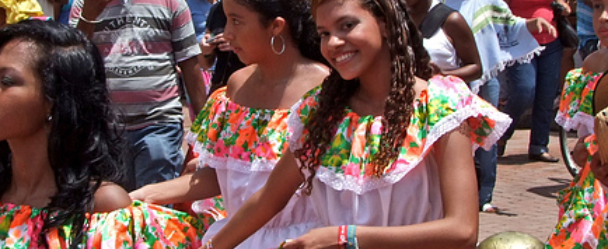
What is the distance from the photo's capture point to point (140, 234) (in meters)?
3.15

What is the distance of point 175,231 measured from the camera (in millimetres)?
3325

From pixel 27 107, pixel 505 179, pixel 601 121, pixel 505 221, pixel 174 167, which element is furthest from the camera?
pixel 505 179

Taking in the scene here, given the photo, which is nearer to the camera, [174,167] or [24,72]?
[24,72]

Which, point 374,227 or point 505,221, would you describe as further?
point 505,221

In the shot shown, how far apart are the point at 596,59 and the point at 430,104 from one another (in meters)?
1.48

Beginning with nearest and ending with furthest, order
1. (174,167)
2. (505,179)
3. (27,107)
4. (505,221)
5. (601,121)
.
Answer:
(27,107)
(601,121)
(174,167)
(505,221)
(505,179)

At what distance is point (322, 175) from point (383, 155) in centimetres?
20

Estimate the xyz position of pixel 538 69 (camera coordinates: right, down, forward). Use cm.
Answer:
(193, -45, 1059)

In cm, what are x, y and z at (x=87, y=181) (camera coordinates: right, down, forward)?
(-52, 14, 319)

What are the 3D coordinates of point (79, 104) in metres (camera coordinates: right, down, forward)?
(-0.56, -0.05, 3.28)

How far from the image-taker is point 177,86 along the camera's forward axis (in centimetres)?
649

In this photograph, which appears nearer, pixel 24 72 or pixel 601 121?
pixel 24 72

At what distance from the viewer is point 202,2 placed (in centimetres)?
1001

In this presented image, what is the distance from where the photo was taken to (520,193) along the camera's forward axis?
31.0 feet

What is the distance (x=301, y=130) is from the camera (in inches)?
149

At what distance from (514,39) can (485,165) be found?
180 cm

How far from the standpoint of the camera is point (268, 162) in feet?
13.7

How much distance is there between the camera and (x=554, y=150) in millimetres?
11389

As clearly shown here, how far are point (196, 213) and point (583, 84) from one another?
1.50 metres

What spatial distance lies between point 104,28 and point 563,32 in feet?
18.5

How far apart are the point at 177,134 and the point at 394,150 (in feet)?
9.81

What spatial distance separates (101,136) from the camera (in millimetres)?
3260
